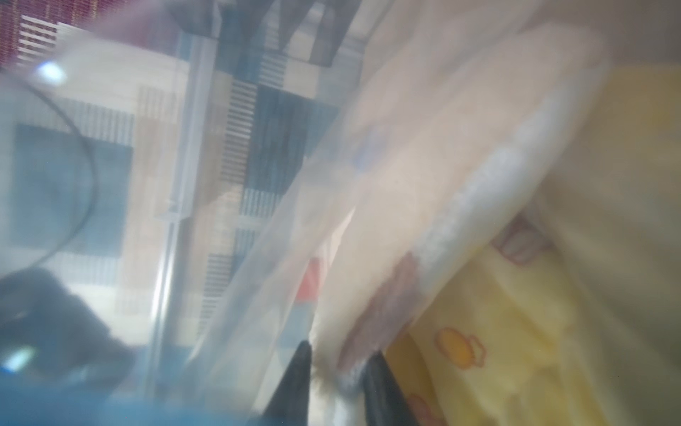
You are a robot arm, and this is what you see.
does the surface at (344, 399) sit closer to the lens than the surface at (108, 233) does
Yes.
From the camera, how far is the surface at (321, 101)? [meters]
0.587
Less than 0.72 m from the camera: is that where the surface at (169, 251) is?
Yes.
Tell me how far into the scene the surface at (208, 71) sits, measured from the camera. [meters]
0.562
